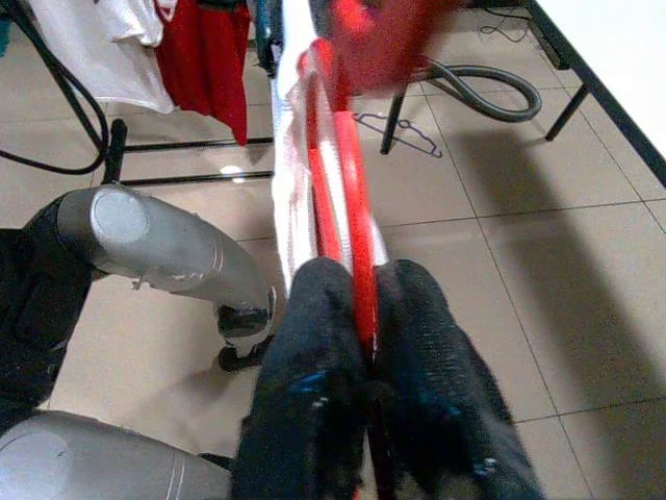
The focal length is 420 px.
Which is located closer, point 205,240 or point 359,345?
point 359,345

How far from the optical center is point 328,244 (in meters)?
0.104

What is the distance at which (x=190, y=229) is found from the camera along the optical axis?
0.487 metres

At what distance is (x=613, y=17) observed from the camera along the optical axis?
49.1cm

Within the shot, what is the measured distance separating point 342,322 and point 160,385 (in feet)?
3.162

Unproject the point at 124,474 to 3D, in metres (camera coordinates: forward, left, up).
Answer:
(0.349, 0.176, -0.194)

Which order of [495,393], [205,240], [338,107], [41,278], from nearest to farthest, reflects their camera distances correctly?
[495,393] < [338,107] < [41,278] < [205,240]

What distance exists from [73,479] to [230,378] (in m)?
0.618

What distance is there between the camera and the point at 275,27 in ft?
0.489

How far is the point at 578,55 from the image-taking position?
44.8cm

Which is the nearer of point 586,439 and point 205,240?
point 205,240

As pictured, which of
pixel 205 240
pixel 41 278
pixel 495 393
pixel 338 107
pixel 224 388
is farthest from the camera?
pixel 224 388

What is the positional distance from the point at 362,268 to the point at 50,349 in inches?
15.19

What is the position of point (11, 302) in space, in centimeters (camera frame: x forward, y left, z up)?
(32.7, 25.4, -4.6)

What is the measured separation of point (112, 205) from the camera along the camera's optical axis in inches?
16.51

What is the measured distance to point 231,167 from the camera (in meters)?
1.267

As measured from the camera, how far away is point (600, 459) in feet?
2.947

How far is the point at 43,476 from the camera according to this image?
29.8cm

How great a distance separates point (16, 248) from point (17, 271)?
20 millimetres

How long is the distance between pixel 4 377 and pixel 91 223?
0.498 feet

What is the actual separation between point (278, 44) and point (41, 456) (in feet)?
1.087

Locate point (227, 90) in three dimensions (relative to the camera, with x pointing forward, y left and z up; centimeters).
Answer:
(101.1, 25.7, 37.4)
